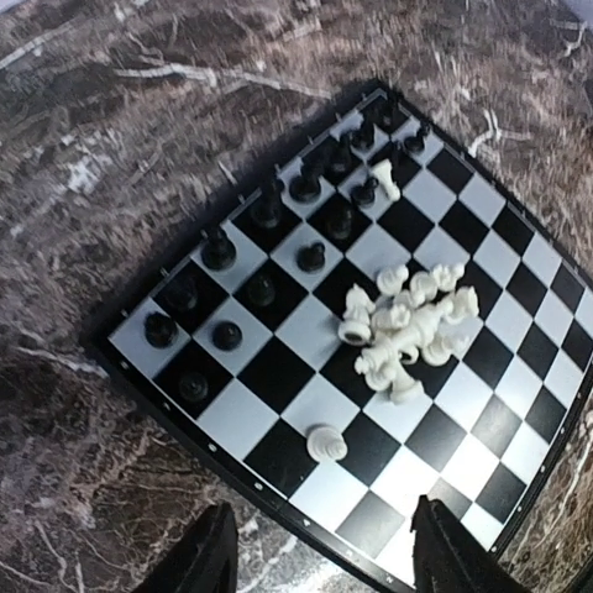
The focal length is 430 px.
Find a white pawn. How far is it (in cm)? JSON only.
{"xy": [328, 445], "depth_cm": 21.8}
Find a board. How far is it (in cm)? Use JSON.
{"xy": [478, 444], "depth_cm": 23.8}
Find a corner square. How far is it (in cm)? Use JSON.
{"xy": [281, 460], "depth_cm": 21.3}
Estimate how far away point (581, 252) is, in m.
0.322
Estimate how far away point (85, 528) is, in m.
0.193
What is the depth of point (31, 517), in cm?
18.6
